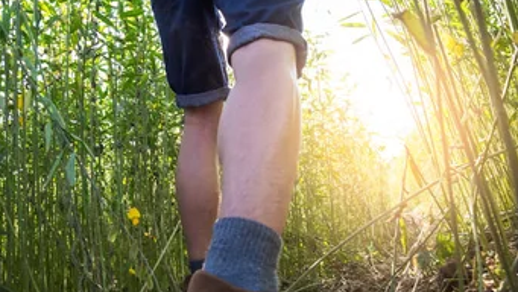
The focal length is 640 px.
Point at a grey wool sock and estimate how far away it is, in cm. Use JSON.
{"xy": [245, 254], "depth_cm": 89.5}
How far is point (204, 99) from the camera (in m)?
1.450
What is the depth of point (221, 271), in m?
0.885
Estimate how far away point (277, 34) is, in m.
1.080
